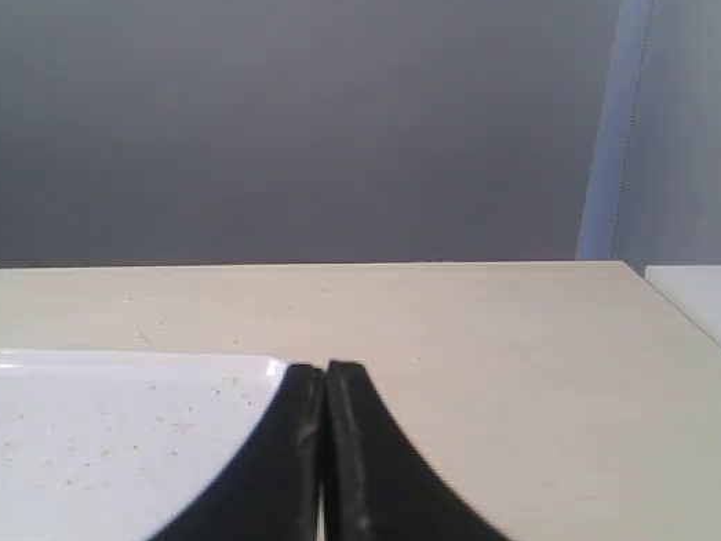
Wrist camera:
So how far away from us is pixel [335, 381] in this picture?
approximately 0.107 m
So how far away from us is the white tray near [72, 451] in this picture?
approximately 0.442 m
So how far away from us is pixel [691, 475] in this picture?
approximately 0.441 m
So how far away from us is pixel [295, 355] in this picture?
approximately 0.553 m
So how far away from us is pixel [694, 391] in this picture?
approximately 0.523 m
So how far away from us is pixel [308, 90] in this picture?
approximately 0.878 m
